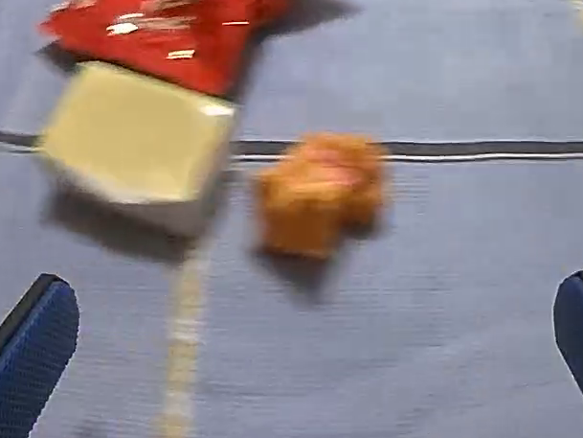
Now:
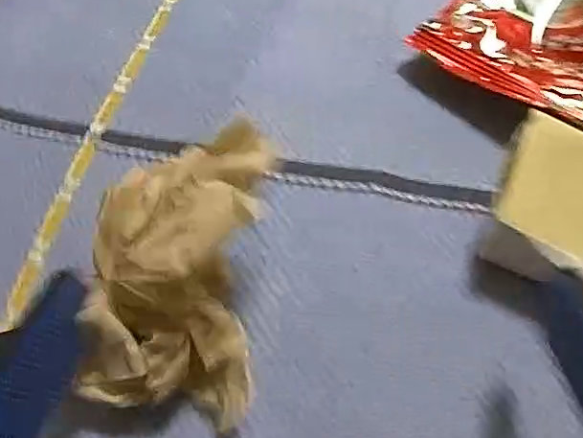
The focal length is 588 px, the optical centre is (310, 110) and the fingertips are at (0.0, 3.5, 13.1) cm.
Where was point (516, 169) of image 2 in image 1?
[63, 113]
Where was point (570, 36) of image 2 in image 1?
out of view
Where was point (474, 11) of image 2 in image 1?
out of view
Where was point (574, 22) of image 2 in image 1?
out of view
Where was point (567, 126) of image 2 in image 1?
[128, 72]
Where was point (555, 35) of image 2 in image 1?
out of view
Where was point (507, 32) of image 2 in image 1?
[128, 1]
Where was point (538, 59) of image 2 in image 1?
[148, 20]
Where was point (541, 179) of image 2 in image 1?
[85, 120]
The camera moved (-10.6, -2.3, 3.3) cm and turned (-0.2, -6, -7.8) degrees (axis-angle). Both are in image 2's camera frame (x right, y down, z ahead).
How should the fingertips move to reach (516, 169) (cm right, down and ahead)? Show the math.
Match in image 1: (63, 113)
Lens distortion: noticeable, but triangulation still works here
Corrected for the turn = (63, 113) rotated by (0.2, 6, 7.8) degrees = (134, 83)
Disparity in x = 134 - 516 = -382 px
Pixels from centre = 134 - 310 = -176 px
Depth = (focal length * move right - pixels from centre * move ahead) / disparity = (588 * (-10.6) - (-176) * 3.3) / (-382) = (-6232.8 - (-580.8)) / (-382) = -5652 / (-382) = 14.8 cm
Right of the camera ~ 5.4 cm
Down from the camera ~ 1.5 cm
From the fingertips = (right, down, depth) - fingertips = (5.4, 1.5, 14.8) - (0.0, 3.5, 13.1) = (5.4, -2.0, 1.7) cm
Would the fingertips close on that exact spot? no
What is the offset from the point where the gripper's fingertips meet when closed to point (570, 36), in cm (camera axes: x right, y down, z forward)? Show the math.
Match in image 1: out of view, so can't triangulate
Estimated depth ~ 18.1 cm
Right of the camera ~ 8.6 cm
Down from the camera ~ -2.4 cm
From the fingertips = (right, down, depth) - fingertips = (8.6, -2.4, 18.1) - (0.0, 3.5, 13.1) = (8.6, -5.9, 5.0) cm
Would the fingertips close on that exact spot? no
